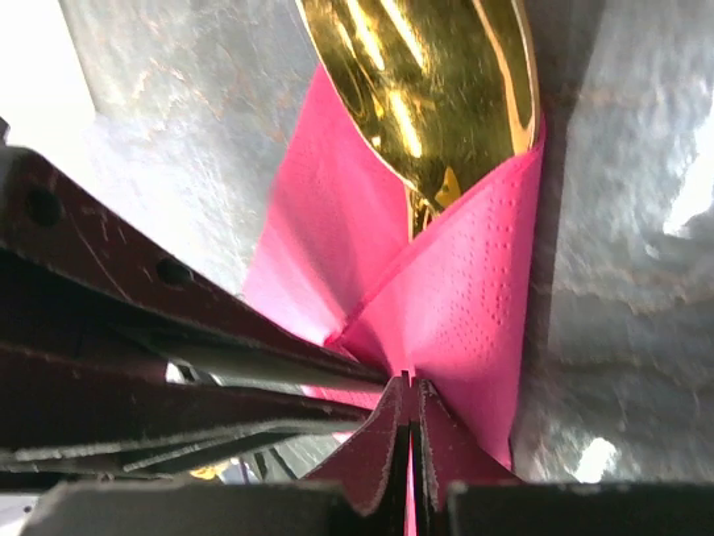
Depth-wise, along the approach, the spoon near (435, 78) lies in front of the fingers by 15 mm.
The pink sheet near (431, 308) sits 35 mm from the gripper's fingertips.
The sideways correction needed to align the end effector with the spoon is 5 mm to the right.
